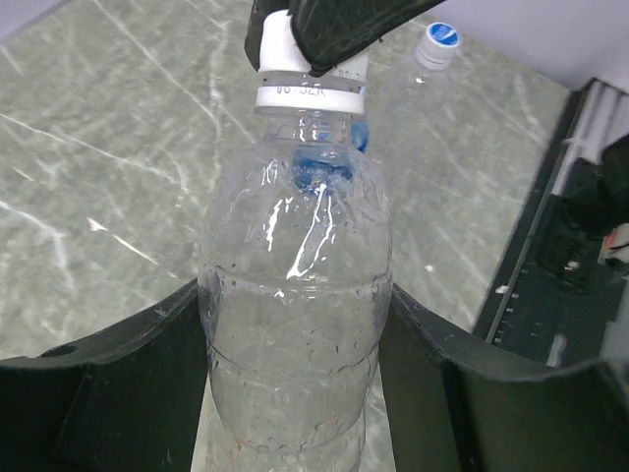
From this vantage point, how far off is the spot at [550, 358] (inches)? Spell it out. Seventeen inches.
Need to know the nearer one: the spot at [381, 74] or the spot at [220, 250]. The spot at [220, 250].
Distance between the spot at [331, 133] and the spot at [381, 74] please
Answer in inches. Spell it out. Twenty-one inches.
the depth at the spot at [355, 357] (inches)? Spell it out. Five inches.
